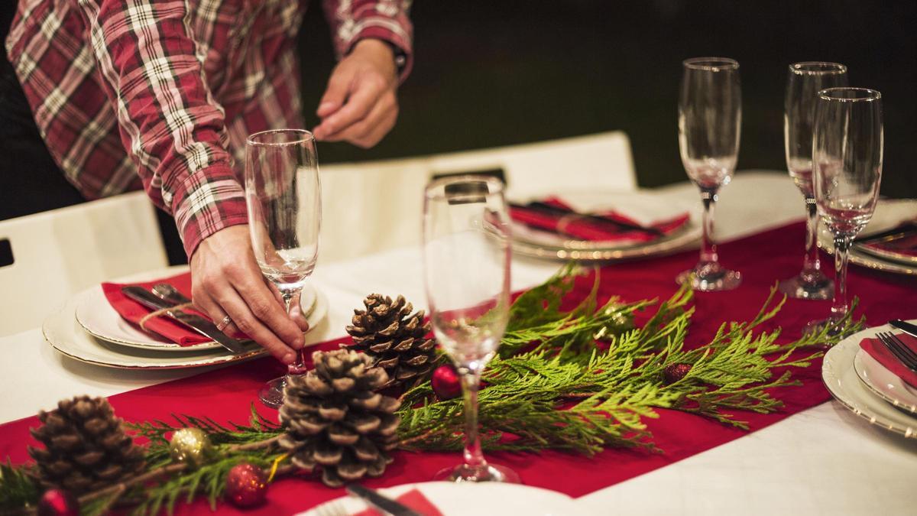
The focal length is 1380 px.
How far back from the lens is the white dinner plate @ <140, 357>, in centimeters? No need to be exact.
124 cm
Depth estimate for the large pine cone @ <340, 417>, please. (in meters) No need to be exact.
1.03 m
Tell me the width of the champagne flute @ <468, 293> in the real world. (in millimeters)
58 mm
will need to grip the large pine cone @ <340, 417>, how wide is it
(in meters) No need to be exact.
0.08 m
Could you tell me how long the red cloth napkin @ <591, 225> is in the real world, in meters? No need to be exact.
0.20 m
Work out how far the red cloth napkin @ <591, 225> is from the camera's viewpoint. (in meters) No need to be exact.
1.57 m
